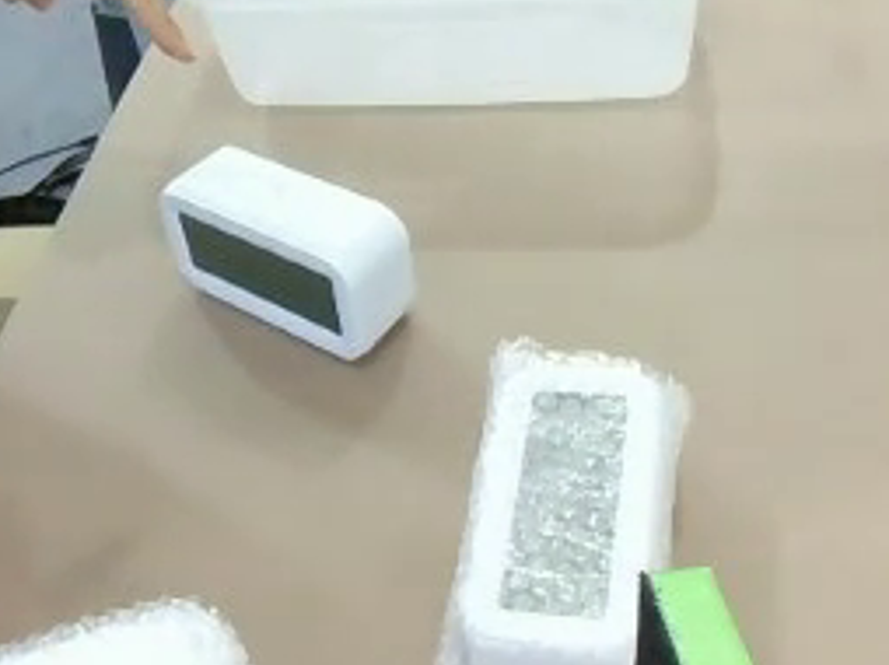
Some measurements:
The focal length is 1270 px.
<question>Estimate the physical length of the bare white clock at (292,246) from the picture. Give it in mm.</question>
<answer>140 mm</answer>
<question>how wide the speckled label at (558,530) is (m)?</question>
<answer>0.042 m</answer>
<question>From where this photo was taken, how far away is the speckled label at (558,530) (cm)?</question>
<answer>48.0 cm</answer>
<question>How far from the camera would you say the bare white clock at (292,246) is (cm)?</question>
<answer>61.4 cm</answer>
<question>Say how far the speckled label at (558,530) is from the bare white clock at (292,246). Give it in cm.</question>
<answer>20.3 cm</answer>
